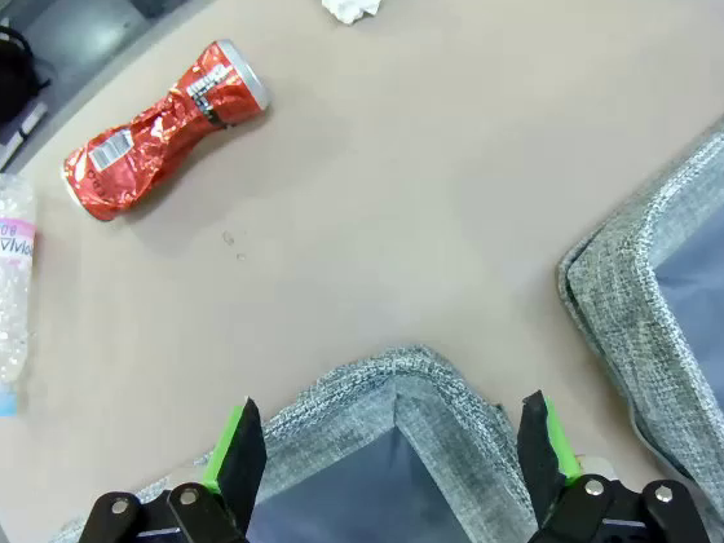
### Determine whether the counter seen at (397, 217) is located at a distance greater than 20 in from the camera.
no

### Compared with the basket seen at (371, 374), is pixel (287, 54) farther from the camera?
yes

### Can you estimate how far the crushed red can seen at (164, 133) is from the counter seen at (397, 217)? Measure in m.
0.136 m

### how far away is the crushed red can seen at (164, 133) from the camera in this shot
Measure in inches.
9.3 in

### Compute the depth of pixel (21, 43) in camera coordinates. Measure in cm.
142.2 cm

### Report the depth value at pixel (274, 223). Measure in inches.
10.2 in

